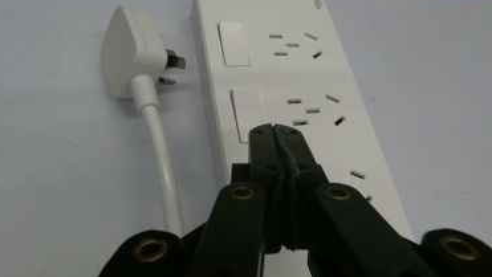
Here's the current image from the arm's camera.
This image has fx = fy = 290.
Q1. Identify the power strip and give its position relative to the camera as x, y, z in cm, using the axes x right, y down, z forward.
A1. (1.3, -3.6, 15.5)

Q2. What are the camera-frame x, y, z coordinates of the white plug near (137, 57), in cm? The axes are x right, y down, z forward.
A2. (-5.2, -4.0, 12.9)

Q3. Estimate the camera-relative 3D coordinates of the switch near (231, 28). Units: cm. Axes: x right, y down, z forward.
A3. (-1.2, -6.7, 16.1)

